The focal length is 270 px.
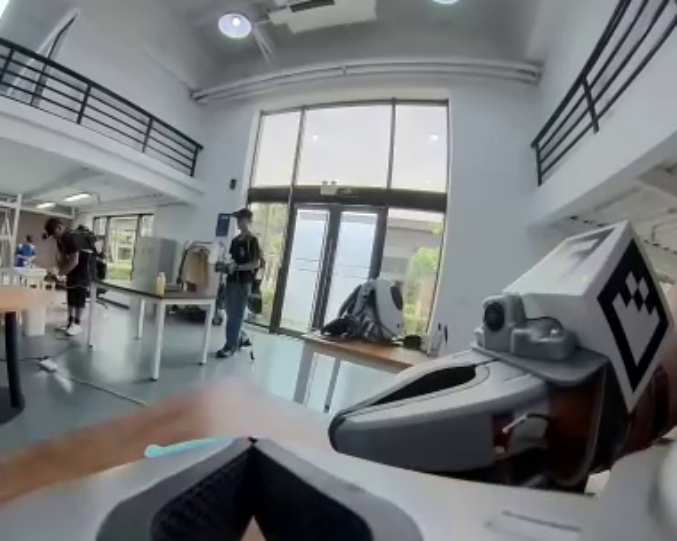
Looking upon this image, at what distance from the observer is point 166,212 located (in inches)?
191.33

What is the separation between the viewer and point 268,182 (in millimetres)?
4832

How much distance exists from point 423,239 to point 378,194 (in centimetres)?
96.2

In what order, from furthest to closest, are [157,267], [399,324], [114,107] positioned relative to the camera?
[157,267], [114,107], [399,324]

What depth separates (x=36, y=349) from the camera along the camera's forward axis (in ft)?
4.633

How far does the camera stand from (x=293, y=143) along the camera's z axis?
4793 millimetres

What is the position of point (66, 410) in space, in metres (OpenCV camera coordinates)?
(-1.596, 0.842, 0.945)

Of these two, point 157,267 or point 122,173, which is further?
point 157,267

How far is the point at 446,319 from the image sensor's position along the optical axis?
143.52 inches

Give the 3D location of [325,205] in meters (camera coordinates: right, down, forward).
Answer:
(-0.199, -1.090, 4.584)

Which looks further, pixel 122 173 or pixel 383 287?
pixel 122 173

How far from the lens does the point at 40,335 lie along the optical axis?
1.699 metres

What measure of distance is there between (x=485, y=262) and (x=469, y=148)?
63.09 inches

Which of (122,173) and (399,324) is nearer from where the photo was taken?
(399,324)

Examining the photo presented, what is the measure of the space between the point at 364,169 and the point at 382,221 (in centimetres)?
90.3

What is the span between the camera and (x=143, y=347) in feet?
7.848

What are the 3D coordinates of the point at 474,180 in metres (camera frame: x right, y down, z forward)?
(1.915, -1.243, 3.770)

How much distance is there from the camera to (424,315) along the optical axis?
407.8 centimetres

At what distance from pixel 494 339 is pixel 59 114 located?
4716mm

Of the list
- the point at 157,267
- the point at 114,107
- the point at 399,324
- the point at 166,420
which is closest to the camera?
the point at 166,420

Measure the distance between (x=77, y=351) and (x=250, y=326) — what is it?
3.047 meters

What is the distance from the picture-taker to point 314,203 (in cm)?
460.0

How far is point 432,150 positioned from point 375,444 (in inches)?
189.45
